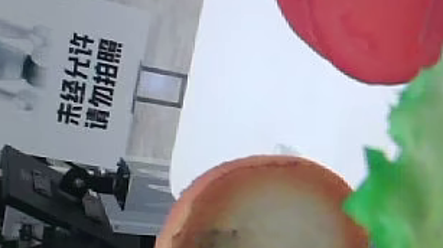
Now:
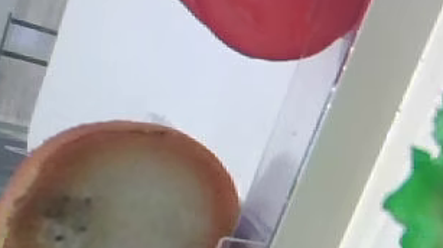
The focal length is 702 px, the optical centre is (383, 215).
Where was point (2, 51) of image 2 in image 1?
[136, 97]
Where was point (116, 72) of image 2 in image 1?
[243, 109]
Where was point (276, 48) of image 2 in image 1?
[391, 72]
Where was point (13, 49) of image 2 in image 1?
[146, 94]
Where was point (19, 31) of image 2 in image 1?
[149, 77]
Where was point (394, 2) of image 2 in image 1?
out of view
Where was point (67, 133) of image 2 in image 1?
[212, 171]
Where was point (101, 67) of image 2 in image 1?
[230, 105]
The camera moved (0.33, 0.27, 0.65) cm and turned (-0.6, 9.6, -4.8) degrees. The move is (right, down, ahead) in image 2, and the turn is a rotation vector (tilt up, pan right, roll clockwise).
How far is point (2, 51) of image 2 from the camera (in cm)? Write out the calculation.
Same point in image 1: (136, 97)
Lens distortion: small
With the camera's turn undone = (136, 97) rotated by (0.6, -9.6, 4.8) degrees = (6, 53)
Shift in x = 6 − 2 = 4 px, too small to triangulate
Depth ≈ 256.1 cm
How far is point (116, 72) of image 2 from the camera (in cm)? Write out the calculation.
Same point in image 1: (243, 109)
Lens distortion: small
With the camera's turn undone = (243, 109) rotated by (0.6, -9.6, 4.8) degrees = (125, 79)
Shift in x = 125 − 116 = 9 px, too small to triangulate
Depth ≈ 50.4 cm
